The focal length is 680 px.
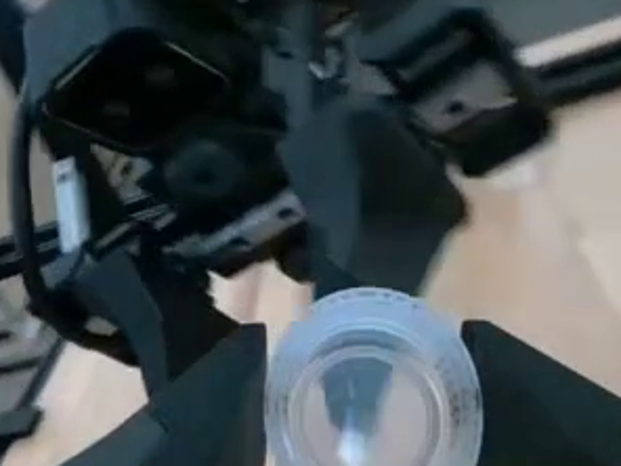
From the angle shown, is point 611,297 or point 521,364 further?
point 611,297

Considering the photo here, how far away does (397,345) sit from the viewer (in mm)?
99

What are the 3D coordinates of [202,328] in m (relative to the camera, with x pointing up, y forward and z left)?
(-0.030, 0.216, 0.035)

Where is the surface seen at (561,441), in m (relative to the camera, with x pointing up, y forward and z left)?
(-0.022, 0.071, -0.026)

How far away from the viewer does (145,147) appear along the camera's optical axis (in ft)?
0.70

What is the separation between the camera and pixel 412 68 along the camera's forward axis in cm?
18.2

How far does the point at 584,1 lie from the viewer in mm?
3440

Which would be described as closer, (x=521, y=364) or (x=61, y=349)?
(x=521, y=364)

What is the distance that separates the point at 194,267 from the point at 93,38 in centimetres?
8.2

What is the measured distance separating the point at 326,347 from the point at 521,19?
12.349 feet

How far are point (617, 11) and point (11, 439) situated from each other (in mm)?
3328

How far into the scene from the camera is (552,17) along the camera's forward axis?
338.0 centimetres

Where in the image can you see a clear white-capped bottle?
(370, 408)

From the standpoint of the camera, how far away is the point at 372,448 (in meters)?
0.10

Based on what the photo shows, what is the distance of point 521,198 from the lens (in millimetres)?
526

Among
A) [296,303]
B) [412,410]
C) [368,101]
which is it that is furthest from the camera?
[296,303]

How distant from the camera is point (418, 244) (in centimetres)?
18.9
